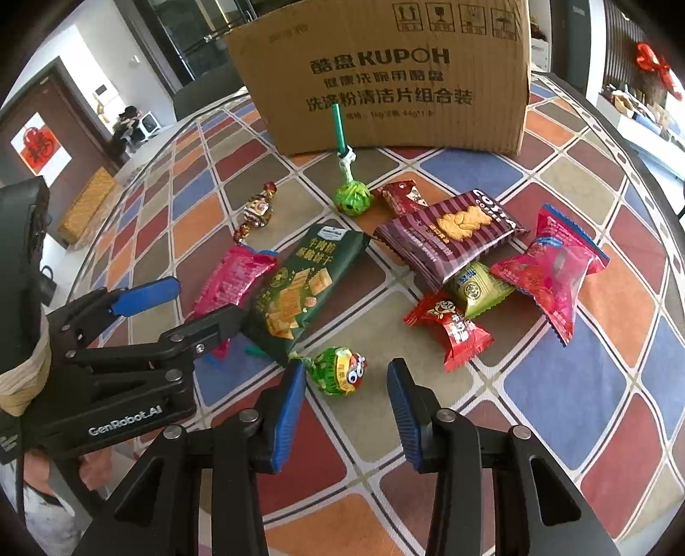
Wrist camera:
Which is farther away in this picture, the red candy at pixel (454, 329) or the pink packet at pixel (233, 278)?
Answer:
the pink packet
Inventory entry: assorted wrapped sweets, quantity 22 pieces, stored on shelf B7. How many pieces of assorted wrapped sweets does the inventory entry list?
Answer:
The entry lists 22 pieces.
Is the separation between the green sachet at pixel (475, 287) and the camera under 20 cm?
Answer:
yes
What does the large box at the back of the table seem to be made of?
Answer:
It seems to be made of brown corrugated cardboard.
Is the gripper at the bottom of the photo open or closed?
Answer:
It is open.
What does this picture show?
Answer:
It shows black grippers with blue-tipped jaws over a colourful tile-patterned table, where wrapped snacks and sweets lie in front of a box.
Estimate how far from the lens the upright green lollipop at pixel (351, 197) is.
Answer:
16.1 cm
